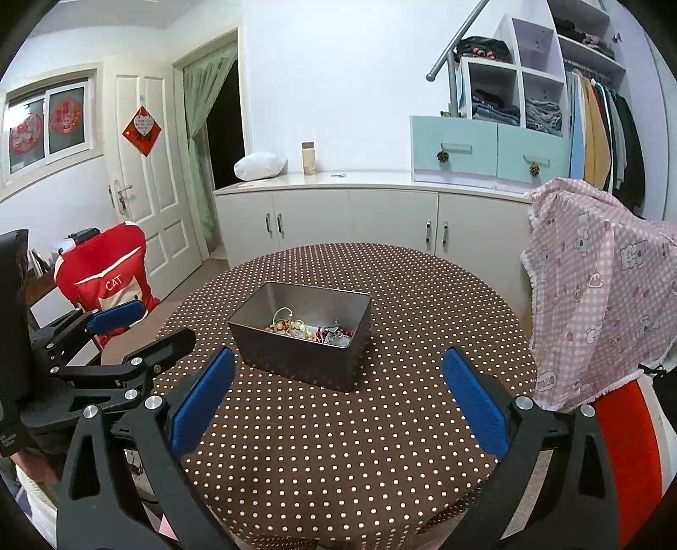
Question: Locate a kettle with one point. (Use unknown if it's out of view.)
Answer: unknown

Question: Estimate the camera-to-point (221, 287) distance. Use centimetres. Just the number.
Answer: 46.2

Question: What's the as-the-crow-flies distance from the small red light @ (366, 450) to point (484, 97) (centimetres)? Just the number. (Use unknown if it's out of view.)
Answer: unknown

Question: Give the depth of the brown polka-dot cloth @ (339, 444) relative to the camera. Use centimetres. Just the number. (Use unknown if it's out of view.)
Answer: 20.0

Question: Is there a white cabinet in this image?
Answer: yes

